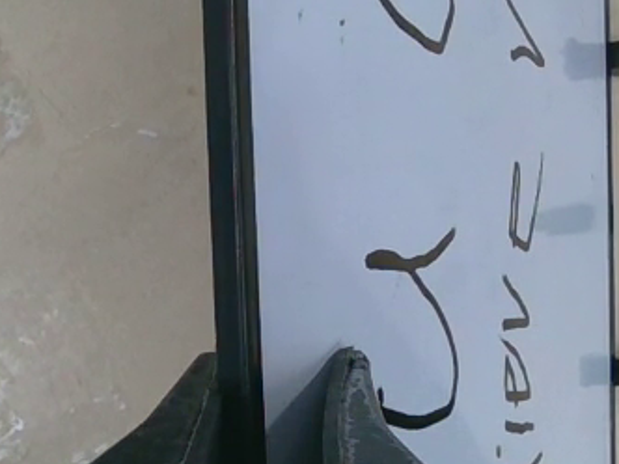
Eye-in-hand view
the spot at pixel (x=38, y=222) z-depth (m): 0.350
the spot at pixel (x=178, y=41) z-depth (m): 0.358
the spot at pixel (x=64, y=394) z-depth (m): 0.354
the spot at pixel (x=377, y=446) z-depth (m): 0.098
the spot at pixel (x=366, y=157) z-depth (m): 0.156
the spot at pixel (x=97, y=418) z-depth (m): 0.356
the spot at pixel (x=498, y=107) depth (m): 0.234
